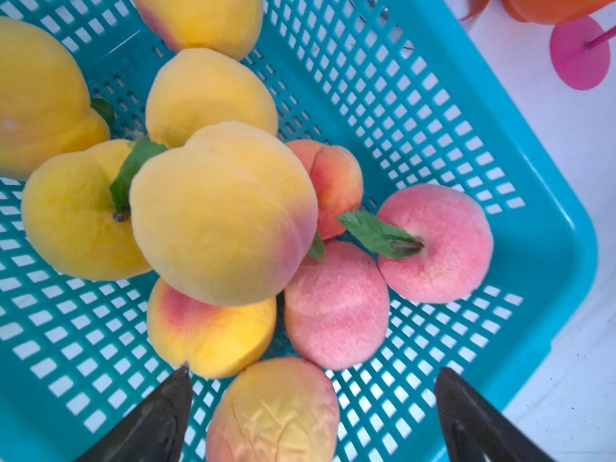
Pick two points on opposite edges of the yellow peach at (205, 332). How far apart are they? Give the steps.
Physical size ≈ 6.8 cm
Edge pixels: (147, 322), (269, 343)
Size in pixels = sqrt((269 - 147)^2 + (343 - 322)^2) = 124 px
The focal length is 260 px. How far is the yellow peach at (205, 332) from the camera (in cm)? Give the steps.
Distance = focal length * physical size / size in pixels = 260 * 6.8 / 124 = 14.3 cm
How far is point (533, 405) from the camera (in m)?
0.250
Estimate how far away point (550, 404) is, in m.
0.253
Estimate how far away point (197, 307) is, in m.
0.135
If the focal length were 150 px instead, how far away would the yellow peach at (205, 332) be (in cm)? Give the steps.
Distance = focal length * physical size / size in pixels = 150 * 6.8 / 124 = 8.2 cm
